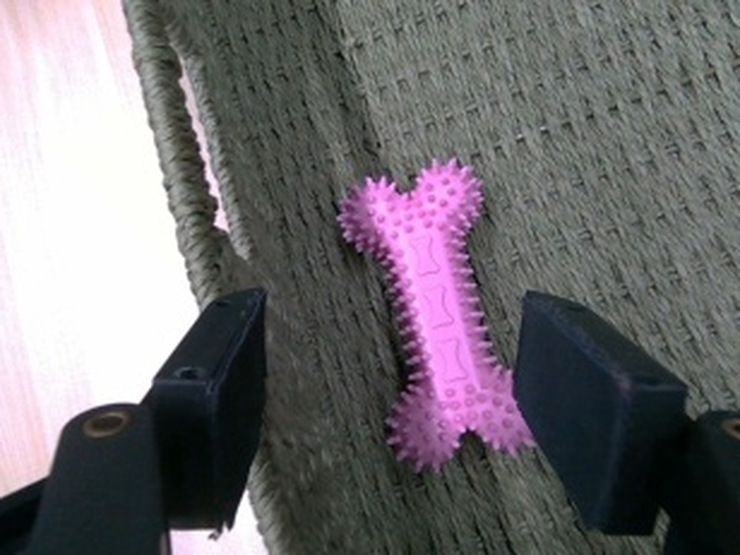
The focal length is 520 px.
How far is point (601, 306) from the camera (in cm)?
21.7
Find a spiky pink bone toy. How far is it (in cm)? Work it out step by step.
Location: (409, 227)
Opposite edges: (407, 195), (461, 432)
Size in pixels = √((461 − 407)² + (432 − 195)²) = 243 px
Actual size ≈ 9.2 cm
Depth = focal length × actual size ÷ size in pixels = 520 × 9.2 ÷ 243 = 19.7 cm
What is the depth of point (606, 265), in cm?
21.9
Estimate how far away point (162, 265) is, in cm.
25.3
